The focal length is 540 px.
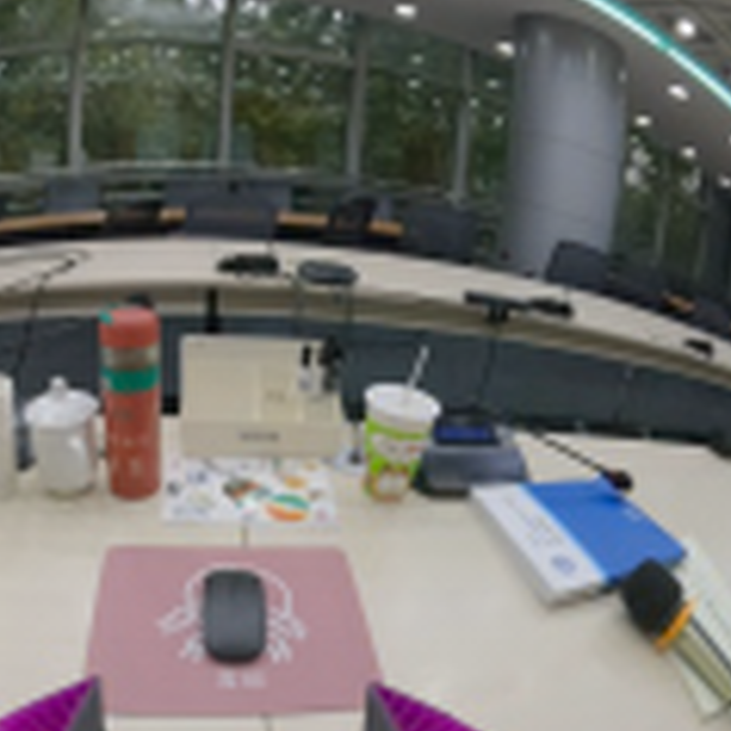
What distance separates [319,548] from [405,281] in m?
1.607

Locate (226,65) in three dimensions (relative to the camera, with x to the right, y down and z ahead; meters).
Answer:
(-1.076, -2.914, 4.428)

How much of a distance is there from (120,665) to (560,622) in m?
0.460

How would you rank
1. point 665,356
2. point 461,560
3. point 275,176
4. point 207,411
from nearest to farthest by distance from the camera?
point 461,560, point 207,411, point 665,356, point 275,176

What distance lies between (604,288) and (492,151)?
8.006 ft

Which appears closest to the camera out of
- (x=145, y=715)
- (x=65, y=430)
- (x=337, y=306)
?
(x=145, y=715)

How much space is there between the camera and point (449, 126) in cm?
540.7

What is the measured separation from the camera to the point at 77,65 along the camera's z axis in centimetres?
387.7

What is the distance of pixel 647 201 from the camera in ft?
17.526

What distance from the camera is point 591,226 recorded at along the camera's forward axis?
395.6 cm

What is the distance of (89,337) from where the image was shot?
1967mm

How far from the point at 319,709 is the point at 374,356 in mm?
2303

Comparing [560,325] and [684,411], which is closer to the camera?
[560,325]

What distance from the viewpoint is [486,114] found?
5405 mm

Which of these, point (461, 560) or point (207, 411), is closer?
point (461, 560)

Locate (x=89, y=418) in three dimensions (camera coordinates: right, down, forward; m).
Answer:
(-0.307, 0.051, 0.553)

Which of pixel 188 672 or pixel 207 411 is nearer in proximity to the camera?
pixel 188 672

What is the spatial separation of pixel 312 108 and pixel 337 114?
254 mm

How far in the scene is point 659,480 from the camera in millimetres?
931

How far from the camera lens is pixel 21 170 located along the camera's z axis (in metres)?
4.033

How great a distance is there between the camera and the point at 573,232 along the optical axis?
156.85 inches

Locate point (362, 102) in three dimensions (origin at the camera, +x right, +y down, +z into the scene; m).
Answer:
(0.121, -2.695, 5.049)

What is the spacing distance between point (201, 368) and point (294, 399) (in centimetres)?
14.1
